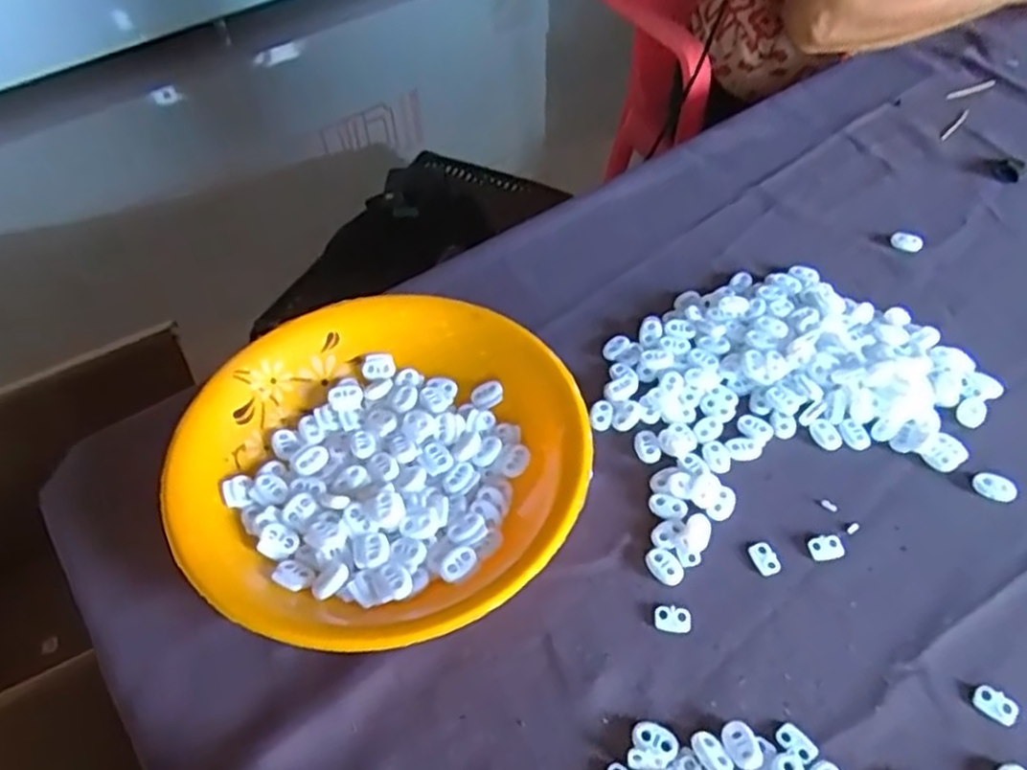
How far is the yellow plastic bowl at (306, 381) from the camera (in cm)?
44.2
